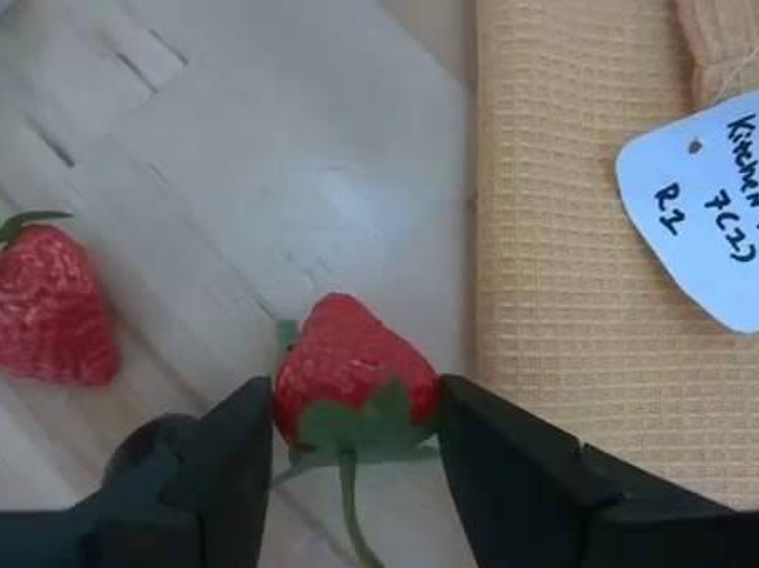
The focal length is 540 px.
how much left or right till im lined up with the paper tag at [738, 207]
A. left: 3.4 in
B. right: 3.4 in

B

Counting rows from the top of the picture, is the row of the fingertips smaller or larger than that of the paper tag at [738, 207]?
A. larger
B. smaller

A

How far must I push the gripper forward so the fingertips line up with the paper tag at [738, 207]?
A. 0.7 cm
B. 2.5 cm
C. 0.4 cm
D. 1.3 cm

B

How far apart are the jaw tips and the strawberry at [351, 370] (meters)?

0.014 m.

